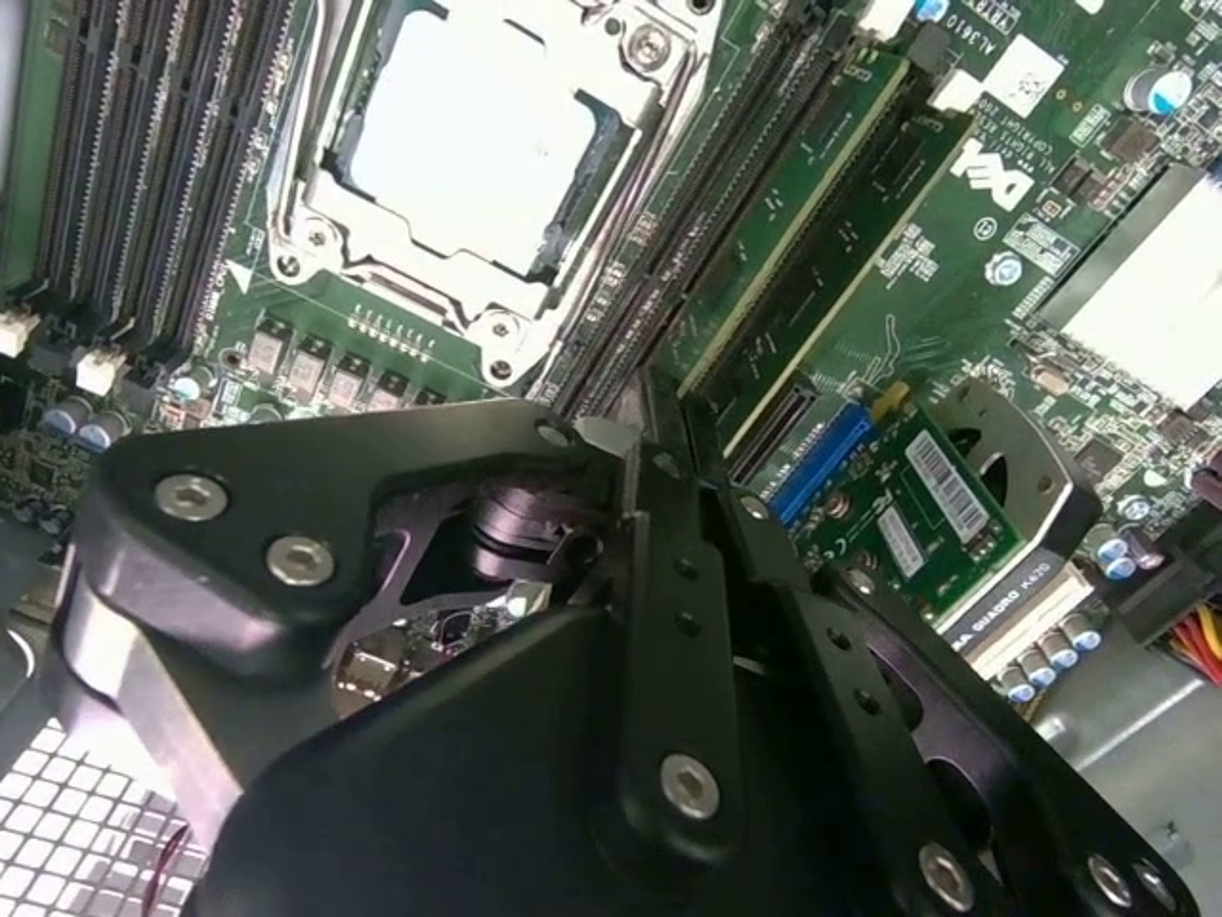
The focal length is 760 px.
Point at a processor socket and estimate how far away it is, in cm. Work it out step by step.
Pixel: (493, 144)
Opposite edges: (336, 61), (637, 210)
Apparent size = sqrt((637 - 336)**2 + (210 - 61)**2) = 336 px
Real size ~ 6.9 cm
Distance = focal length * real size / apparent size = 760 * 6.9 / 336 = 15.6 cm
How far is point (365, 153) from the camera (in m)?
0.160
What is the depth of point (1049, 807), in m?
0.089
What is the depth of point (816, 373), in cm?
19.5
